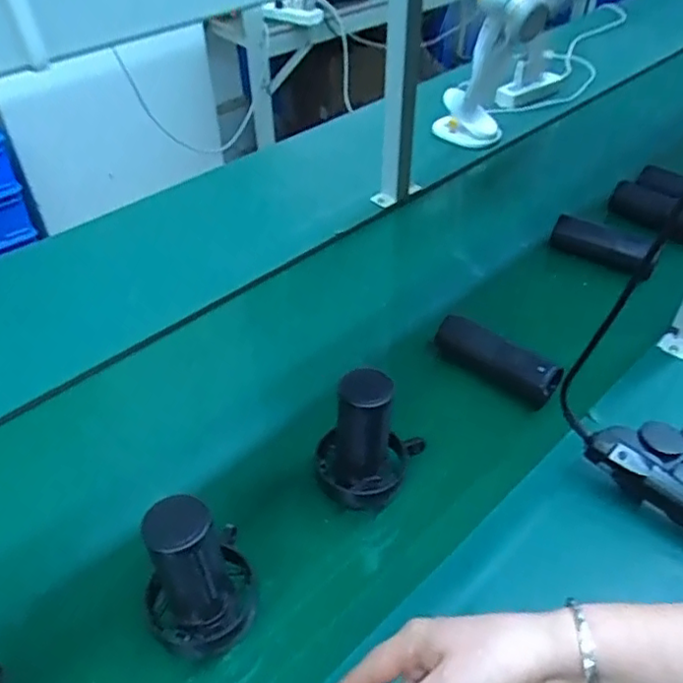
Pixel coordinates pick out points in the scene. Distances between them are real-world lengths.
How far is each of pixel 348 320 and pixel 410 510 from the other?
0.366 m

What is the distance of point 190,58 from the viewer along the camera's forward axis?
5.743ft

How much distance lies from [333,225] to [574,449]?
575 millimetres

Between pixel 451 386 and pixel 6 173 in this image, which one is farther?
pixel 6 173

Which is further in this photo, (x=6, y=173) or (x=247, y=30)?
(x=247, y=30)

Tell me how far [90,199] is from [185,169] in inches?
11.01

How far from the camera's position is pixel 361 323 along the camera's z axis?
1.006 metres

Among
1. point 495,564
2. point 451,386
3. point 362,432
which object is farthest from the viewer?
point 451,386

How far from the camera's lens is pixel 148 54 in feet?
5.062

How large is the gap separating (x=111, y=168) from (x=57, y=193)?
159mm

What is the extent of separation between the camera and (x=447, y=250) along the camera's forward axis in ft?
4.435

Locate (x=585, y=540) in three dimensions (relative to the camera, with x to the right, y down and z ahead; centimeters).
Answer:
(26.0, 21.3, 67.3)

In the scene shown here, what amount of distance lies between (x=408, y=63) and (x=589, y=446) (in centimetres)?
70.1

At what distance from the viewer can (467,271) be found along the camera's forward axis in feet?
4.603

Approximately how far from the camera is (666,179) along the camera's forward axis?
3.313 feet

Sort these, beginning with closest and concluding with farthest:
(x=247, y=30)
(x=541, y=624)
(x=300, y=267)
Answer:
(x=541, y=624), (x=300, y=267), (x=247, y=30)

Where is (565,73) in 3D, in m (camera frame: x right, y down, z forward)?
(0.491, -0.588, 1.382)

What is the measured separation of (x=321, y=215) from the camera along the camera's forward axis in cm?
110.3

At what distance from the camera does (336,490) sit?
0.640 meters

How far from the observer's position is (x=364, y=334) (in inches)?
39.42

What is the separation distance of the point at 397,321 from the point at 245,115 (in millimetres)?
1267

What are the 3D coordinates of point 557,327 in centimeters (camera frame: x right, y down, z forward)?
(34.6, -2.3, 101.1)

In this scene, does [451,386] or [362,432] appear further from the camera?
[451,386]
